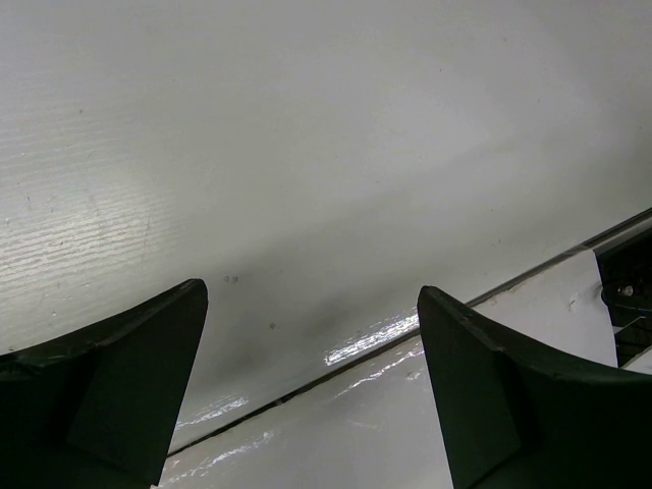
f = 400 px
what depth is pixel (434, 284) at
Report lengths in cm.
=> I'd estimate 30.3 centimetres.
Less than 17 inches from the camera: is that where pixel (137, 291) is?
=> yes
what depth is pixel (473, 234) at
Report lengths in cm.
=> It's 31.9 centimetres away.
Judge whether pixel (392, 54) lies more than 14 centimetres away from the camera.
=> yes
